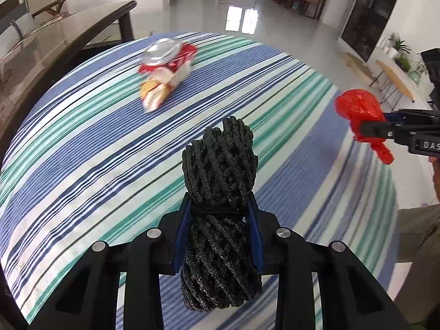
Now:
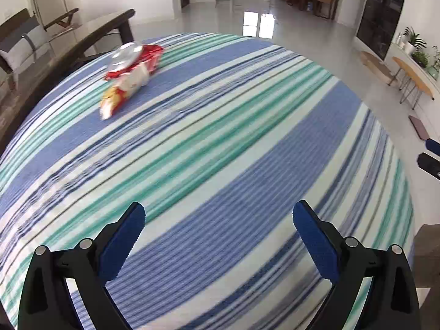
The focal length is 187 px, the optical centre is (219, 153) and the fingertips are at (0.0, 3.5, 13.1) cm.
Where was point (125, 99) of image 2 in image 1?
[170, 93]
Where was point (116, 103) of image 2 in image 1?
[164, 97]
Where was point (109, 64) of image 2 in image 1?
[145, 58]
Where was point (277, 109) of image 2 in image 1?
[298, 113]
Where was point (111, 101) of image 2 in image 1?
[158, 94]
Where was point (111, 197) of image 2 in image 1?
[180, 186]
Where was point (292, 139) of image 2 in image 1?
[307, 144]
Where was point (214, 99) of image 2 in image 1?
[250, 100]
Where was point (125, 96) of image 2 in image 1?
[171, 91]
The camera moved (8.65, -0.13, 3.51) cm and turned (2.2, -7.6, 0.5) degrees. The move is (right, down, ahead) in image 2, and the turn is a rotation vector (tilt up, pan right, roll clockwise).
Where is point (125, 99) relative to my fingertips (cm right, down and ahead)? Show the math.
Match in image 1: (170, 93)
Lens distortion: too large to triangulate
Depth ≈ 21.1 cm
Right of the camera ≈ -12.1 cm
Down from the camera ≈ -7.0 cm
Offset = (right, down, depth) − fingertips = (-12.1, -7.0, 21.1) − (0.0, 3.5, 13.1) = (-12.1, -10.5, 8.0) cm
Would closing now pinch that exact spot? no
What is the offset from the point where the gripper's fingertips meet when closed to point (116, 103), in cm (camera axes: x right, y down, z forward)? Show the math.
Match in image 1: (164, 97)
Lens distortion: too large to triangulate
Depth ≈ 19.9 cm
Right of the camera ≈ -12.6 cm
Down from the camera ≈ -6.1 cm
Offset = (right, down, depth) − fingertips = (-12.6, -6.1, 19.9) − (0.0, 3.5, 13.1) = (-12.6, -9.6, 6.8) cm
Would closing now pinch that exact spot? no
